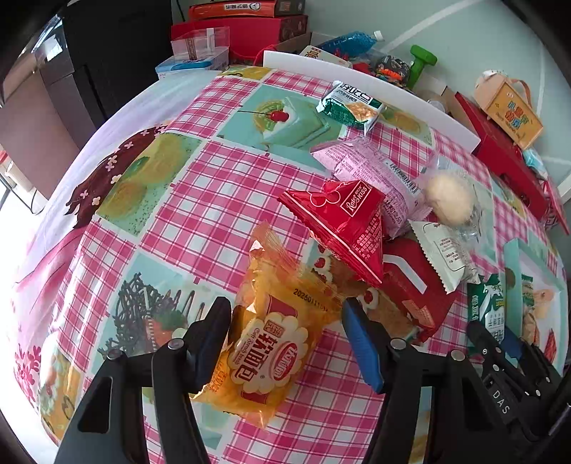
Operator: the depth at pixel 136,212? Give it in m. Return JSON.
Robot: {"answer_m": 0.160}
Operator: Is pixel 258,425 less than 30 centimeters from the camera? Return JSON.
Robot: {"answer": true}
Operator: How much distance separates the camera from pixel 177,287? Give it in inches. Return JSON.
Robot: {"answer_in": 5.6}
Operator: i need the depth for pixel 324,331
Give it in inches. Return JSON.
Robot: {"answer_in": 5.5}
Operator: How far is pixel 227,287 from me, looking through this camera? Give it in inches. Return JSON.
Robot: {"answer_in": 5.7}
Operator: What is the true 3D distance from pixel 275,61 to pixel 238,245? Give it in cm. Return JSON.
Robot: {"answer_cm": 33.2}
